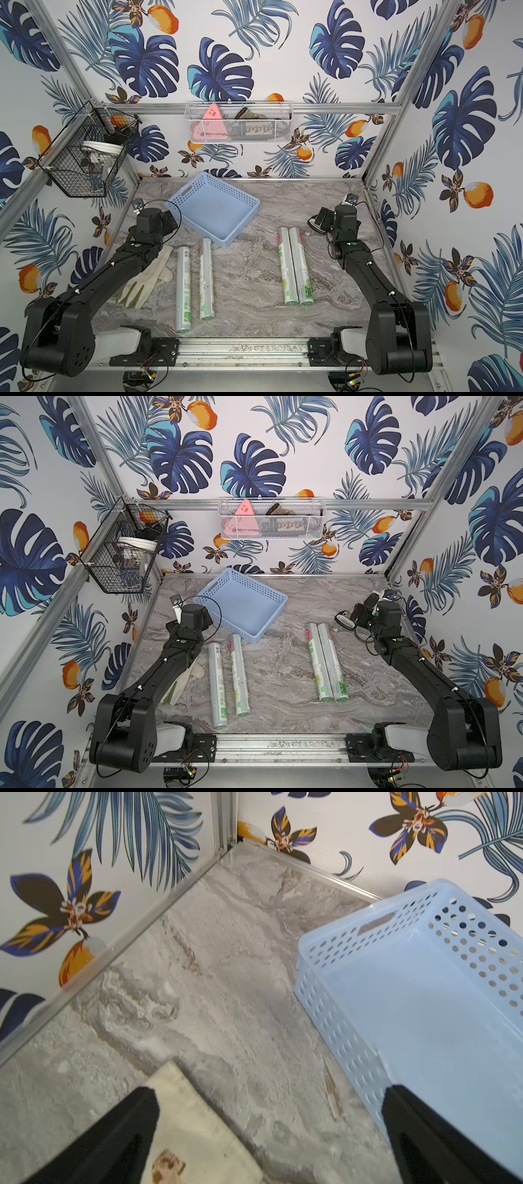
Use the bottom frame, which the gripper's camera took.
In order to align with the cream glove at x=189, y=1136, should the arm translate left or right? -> left
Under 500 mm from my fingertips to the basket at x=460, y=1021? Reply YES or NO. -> YES
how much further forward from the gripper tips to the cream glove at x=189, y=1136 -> around 66 mm
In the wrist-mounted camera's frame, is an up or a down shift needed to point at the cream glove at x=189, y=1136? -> down
